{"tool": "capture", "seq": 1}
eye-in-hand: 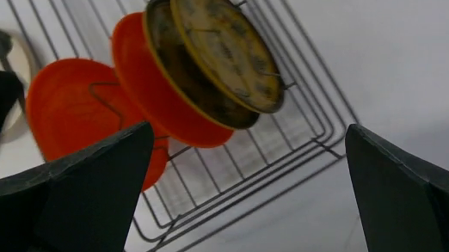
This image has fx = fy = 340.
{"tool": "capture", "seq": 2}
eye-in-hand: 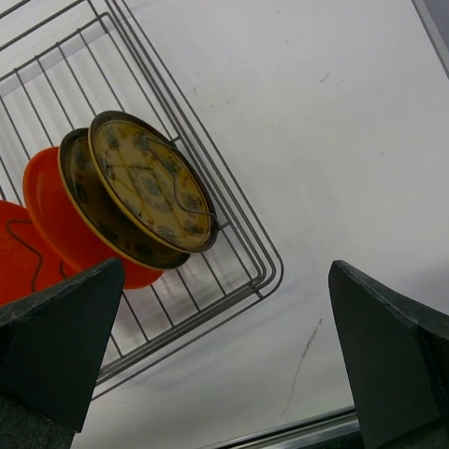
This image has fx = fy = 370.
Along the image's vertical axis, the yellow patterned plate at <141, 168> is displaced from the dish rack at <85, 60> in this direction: down.
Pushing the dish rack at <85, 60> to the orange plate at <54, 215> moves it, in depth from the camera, closer
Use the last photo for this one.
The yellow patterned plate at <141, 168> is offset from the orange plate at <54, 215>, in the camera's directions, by 2.2 inches to the right, 1.6 inches up and 1.7 inches forward.
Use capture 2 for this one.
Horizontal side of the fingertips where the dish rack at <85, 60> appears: left
